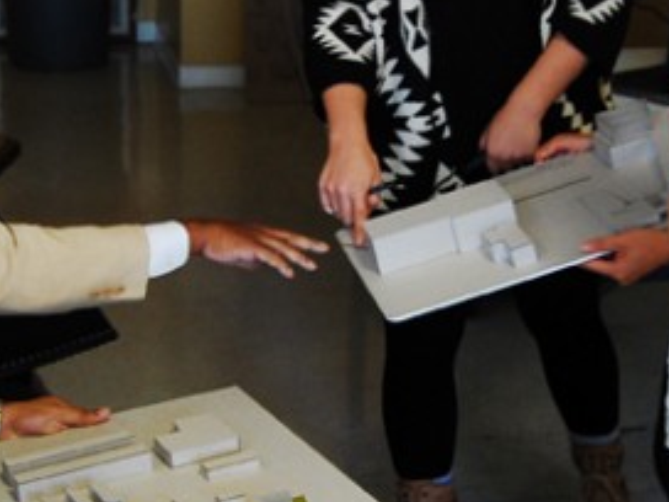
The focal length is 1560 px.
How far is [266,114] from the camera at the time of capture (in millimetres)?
6315

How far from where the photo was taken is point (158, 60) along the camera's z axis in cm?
735

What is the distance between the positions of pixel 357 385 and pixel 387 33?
1.31 meters

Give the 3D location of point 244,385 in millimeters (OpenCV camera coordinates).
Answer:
(-215, 320, 3751)

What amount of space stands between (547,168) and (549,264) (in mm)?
332

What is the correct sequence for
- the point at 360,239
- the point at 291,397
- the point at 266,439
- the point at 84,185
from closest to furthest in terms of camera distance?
the point at 266,439 → the point at 360,239 → the point at 291,397 → the point at 84,185

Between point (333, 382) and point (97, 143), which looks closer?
point (333, 382)

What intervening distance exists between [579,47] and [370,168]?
0.40 meters

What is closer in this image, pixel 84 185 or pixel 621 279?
pixel 621 279

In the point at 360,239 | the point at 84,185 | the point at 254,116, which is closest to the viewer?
the point at 360,239

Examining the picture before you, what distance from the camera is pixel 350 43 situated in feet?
8.05

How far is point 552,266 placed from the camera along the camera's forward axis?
2051mm

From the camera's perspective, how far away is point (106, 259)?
86.5 inches

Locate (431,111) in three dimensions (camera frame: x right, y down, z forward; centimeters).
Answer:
(16, -22, 251)

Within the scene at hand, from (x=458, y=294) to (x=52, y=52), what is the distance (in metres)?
5.29

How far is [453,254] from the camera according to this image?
2173 mm

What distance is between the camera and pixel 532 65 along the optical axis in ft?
8.17

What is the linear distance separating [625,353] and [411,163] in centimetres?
161

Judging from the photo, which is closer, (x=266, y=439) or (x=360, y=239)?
(x=266, y=439)

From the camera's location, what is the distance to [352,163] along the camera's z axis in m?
2.32

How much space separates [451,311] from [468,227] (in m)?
0.42

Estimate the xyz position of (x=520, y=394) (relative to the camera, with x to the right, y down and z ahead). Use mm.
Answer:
(438, 339, 3717)

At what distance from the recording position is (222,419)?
6.13 feet
